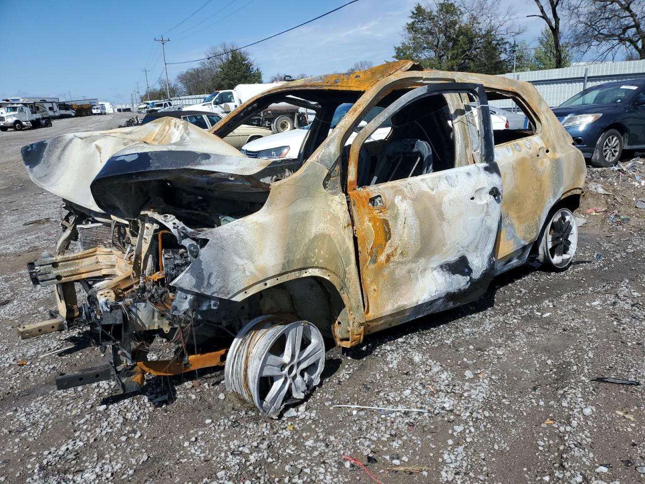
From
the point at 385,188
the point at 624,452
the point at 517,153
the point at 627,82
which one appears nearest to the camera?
the point at 624,452

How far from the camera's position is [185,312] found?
266cm

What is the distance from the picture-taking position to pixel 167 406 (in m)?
3.17

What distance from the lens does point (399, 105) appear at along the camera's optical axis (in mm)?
3283

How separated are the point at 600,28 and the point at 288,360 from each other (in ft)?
110

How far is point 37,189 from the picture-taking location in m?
12.3

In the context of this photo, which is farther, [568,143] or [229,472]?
[568,143]

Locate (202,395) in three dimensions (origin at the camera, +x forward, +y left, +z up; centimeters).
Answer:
(326, 81, -103)

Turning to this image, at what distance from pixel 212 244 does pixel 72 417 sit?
1580 mm

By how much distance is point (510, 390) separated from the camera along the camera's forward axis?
3137 millimetres

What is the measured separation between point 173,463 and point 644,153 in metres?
11.4

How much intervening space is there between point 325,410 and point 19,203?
1004 centimetres

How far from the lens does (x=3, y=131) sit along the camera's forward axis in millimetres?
35188

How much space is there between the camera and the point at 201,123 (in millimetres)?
16516

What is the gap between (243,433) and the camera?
9.38ft

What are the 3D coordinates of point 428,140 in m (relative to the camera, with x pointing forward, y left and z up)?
(4.02, -0.88, 0.84)

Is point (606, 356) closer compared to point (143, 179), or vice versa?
point (143, 179)

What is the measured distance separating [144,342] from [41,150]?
183 centimetres

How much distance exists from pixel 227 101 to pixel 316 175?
78.4 ft

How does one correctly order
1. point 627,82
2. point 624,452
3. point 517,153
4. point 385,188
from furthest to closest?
point 627,82 → point 517,153 → point 385,188 → point 624,452

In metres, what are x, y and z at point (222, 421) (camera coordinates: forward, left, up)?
(2.98, 0.61, -1.10)

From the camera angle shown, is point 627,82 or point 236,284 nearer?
point 236,284

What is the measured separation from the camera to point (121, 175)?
2893 mm
